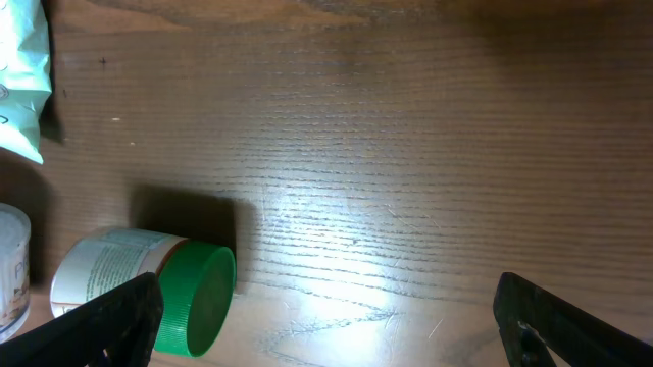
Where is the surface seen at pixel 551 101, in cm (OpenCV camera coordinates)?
(11.9, -4.2, 17.1)

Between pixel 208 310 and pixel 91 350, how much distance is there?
13.0 centimetres

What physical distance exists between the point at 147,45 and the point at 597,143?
10.14 inches

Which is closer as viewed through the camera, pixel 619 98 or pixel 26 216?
pixel 619 98

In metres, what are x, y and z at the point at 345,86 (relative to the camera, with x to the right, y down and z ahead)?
(0.012, -0.054, 0.185)

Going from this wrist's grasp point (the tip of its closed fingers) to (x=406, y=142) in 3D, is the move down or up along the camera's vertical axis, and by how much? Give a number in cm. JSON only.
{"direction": "up", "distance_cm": 5.8}

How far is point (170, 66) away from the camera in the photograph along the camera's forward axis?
197mm

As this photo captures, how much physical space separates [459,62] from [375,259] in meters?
0.13

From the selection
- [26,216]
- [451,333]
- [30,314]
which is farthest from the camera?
[30,314]

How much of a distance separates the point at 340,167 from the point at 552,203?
122 millimetres

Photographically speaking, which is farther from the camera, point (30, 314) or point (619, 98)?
point (30, 314)

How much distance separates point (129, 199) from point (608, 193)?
0.974 feet

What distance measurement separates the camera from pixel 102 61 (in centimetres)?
20.3

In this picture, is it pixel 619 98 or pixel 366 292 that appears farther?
pixel 366 292

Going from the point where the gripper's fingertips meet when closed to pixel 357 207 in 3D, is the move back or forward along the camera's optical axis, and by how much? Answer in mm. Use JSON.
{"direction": "forward", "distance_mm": 111}

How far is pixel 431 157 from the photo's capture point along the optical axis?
0.621 ft

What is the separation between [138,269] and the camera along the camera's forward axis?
179 mm

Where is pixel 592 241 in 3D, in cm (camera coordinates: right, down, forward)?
(15.5, 3.4, 18.9)

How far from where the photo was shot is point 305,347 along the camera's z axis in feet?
0.81

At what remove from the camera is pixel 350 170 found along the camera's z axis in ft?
0.65

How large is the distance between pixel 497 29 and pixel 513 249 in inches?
4.92

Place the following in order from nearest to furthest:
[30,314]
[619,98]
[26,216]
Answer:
[619,98]
[26,216]
[30,314]

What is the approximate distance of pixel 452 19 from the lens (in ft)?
0.55

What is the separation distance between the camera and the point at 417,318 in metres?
0.22

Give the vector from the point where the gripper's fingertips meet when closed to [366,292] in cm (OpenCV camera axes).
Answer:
(2.9, 3.9, 12.8)

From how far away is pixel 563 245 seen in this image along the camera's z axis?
0.630ft

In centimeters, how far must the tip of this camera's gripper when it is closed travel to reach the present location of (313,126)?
12.0
